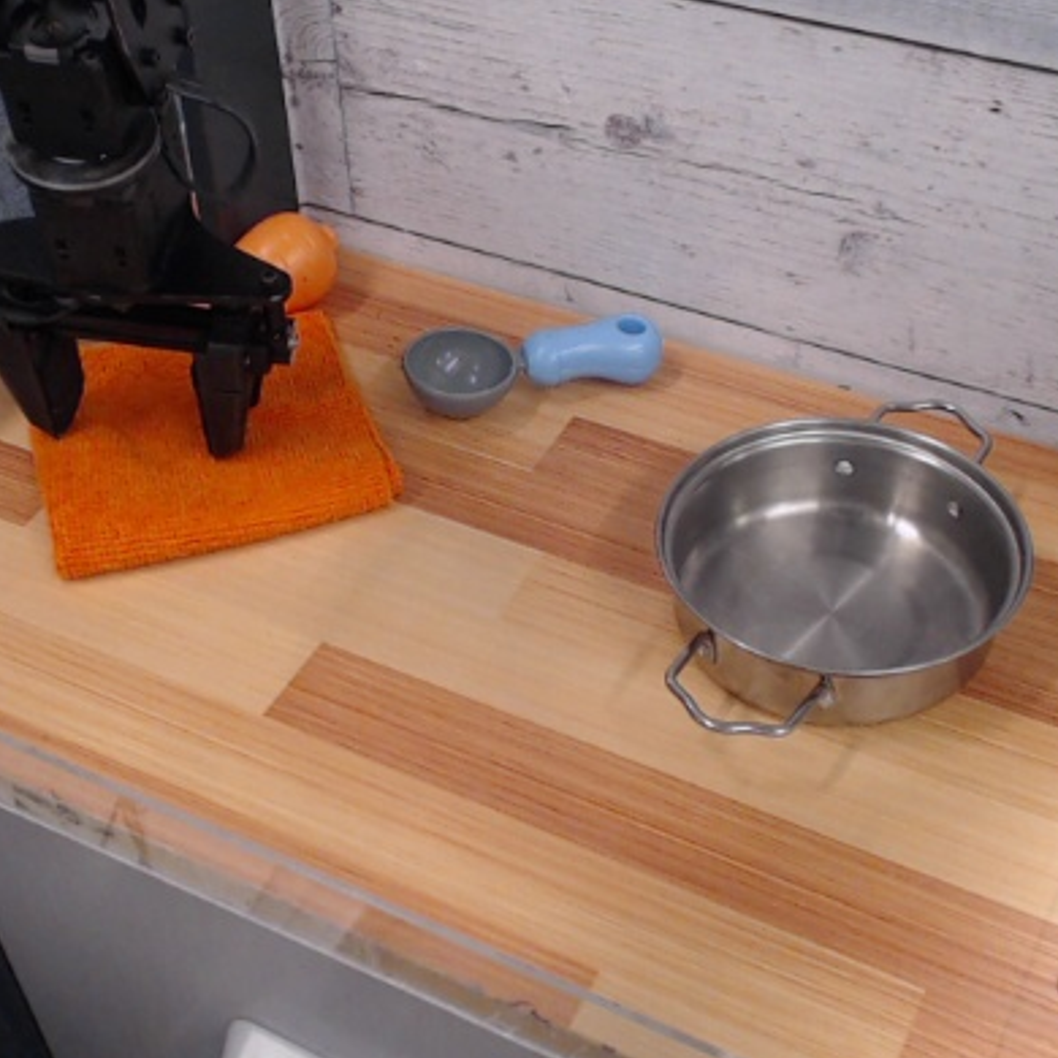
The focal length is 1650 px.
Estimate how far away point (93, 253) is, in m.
0.448
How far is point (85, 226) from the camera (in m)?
0.440
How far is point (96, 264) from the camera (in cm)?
45.1
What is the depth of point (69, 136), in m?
0.414
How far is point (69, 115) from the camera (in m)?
0.408
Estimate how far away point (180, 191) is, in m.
0.471
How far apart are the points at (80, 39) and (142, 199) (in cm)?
4.8
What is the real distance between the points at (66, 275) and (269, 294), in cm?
5.6
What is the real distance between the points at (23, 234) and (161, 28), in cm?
9.3
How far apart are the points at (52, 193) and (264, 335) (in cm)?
7.9
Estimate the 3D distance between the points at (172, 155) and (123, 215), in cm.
3.3
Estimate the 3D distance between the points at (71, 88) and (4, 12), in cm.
3.1
